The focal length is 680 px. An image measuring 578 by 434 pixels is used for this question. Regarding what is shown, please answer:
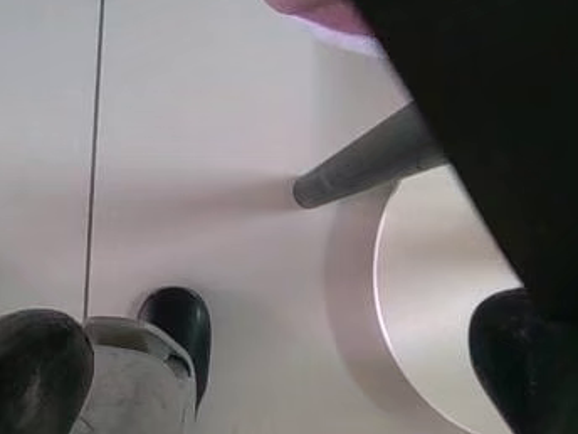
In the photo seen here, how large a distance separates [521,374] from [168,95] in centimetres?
59.6

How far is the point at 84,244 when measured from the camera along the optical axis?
622 mm

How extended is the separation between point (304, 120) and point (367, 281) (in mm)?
164

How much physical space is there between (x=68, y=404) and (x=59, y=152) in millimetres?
576

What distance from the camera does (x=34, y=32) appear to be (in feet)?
2.07

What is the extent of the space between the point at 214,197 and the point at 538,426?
571mm

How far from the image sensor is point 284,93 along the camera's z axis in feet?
2.18

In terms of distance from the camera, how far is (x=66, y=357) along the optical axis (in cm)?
9.1

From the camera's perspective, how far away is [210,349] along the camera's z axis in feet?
2.06

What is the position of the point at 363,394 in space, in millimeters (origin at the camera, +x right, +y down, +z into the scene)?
(70, 169, 648)

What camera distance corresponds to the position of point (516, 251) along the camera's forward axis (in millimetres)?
86

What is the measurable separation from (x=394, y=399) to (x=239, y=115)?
0.31m

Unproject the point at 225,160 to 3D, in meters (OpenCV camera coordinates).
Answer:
(-0.061, -0.053, 0.651)

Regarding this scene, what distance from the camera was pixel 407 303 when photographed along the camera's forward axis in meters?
0.63

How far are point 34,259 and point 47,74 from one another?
0.569ft

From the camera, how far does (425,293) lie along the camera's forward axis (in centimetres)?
62.8

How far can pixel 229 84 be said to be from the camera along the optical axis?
2.161 ft

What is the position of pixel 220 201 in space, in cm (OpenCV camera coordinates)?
(-6.5, -1.5, 64.5)
